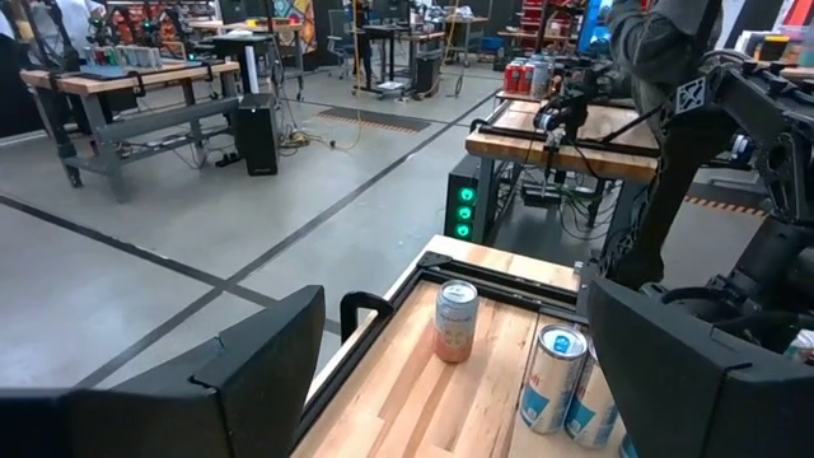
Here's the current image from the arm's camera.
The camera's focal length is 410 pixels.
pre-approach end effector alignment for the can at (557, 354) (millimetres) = right by 150, then down by 221
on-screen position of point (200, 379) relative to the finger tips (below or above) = below
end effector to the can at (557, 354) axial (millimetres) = 278
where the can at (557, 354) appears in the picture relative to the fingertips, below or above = below
